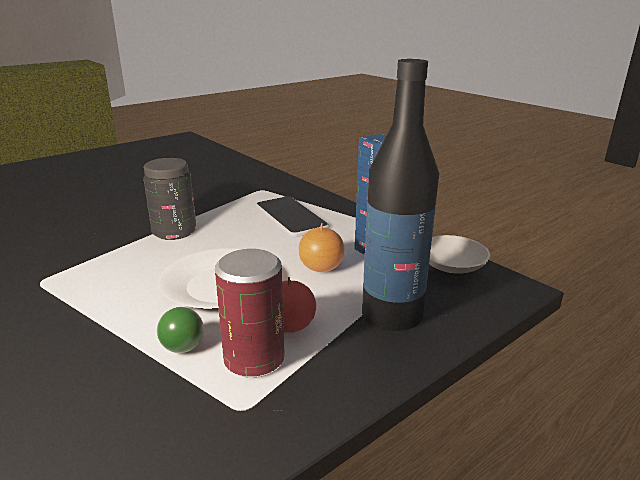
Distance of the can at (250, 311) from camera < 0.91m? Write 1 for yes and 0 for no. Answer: 1
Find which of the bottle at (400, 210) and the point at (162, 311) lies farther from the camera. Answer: the point at (162, 311)
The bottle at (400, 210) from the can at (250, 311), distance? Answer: about 0.188m
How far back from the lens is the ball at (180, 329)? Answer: about 0.550m
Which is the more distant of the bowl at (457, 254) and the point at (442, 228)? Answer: the point at (442, 228)
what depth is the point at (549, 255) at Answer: about 2.281m
